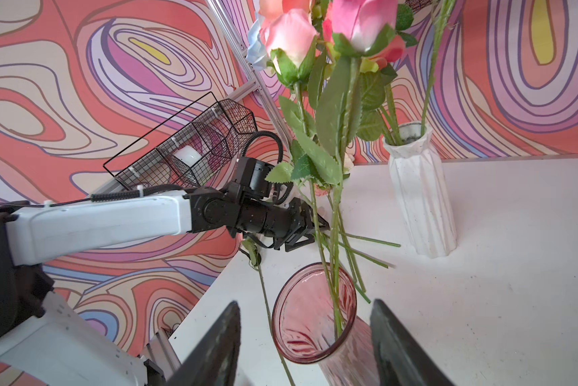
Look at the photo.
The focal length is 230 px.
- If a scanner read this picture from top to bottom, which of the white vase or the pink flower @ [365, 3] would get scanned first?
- The pink flower.
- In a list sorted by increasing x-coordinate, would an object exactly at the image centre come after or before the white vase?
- Before.
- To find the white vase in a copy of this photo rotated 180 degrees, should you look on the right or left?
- Left.
